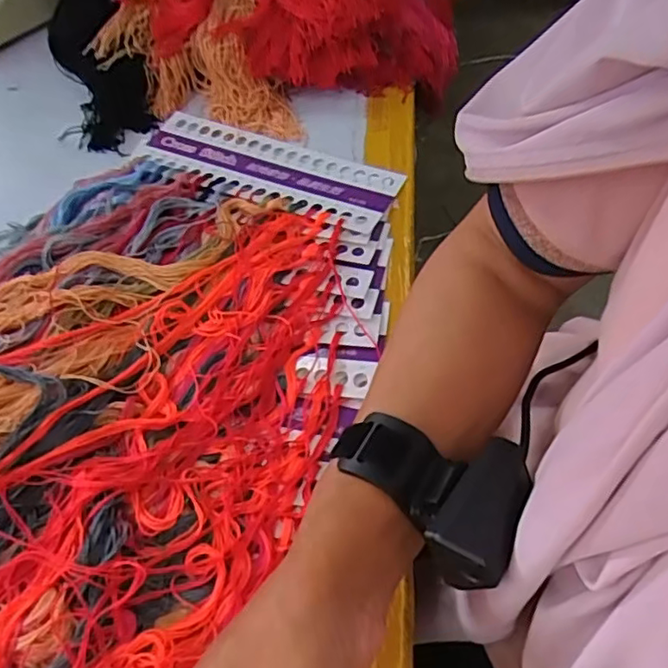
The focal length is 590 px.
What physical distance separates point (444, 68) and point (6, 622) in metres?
0.592

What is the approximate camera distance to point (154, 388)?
39.6 centimetres

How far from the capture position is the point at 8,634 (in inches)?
11.72

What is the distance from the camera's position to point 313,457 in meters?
0.368

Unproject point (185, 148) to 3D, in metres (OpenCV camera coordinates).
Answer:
(-0.140, -0.176, 0.561)

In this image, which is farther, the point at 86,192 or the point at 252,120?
the point at 252,120

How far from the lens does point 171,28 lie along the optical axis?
0.596 m

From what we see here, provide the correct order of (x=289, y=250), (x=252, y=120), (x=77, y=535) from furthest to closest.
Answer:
(x=252, y=120)
(x=289, y=250)
(x=77, y=535)

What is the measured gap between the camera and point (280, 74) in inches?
22.89

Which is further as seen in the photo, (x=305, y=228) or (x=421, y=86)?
(x=421, y=86)

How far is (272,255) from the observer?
45.6 centimetres

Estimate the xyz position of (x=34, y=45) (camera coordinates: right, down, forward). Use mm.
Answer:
(-347, -335, 689)

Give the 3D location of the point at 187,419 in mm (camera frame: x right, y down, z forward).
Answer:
(-94, 55, 381)

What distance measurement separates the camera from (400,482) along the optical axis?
280mm

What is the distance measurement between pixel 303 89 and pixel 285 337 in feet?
0.990

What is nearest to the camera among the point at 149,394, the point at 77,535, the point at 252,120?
the point at 77,535

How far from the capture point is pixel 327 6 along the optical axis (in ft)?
1.820

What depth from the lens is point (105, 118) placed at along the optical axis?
0.583 m

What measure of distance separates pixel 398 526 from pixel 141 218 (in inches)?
13.05

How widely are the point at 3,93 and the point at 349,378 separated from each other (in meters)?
0.529

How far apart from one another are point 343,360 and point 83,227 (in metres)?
0.244

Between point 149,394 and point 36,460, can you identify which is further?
point 149,394

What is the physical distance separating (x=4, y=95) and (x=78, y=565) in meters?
0.551
